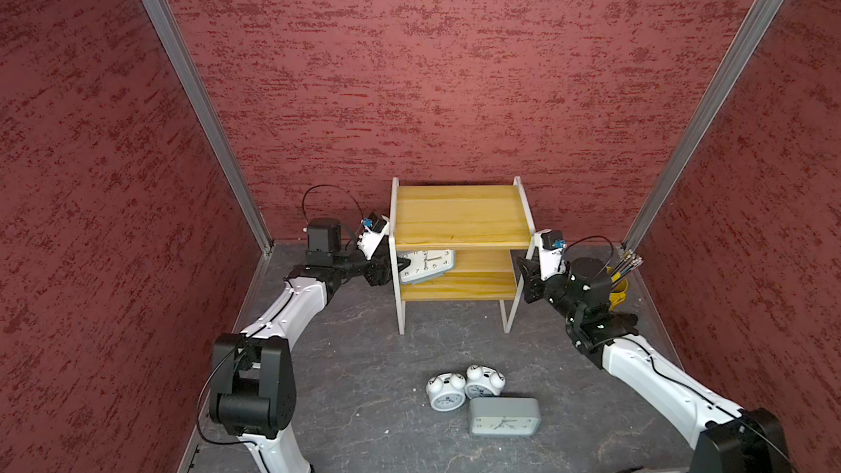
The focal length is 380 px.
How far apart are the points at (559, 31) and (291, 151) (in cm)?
69.8
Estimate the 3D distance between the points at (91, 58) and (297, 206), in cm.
58.0
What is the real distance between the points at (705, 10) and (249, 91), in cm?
99.6
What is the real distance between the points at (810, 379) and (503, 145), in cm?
78.3
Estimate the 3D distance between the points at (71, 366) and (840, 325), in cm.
124.2
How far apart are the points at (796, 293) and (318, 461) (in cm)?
99.7
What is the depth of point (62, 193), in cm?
57.7
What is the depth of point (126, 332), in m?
0.70
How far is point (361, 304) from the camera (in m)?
1.08
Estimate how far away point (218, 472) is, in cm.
80.4
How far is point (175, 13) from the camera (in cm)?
77.4
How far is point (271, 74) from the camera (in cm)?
86.2
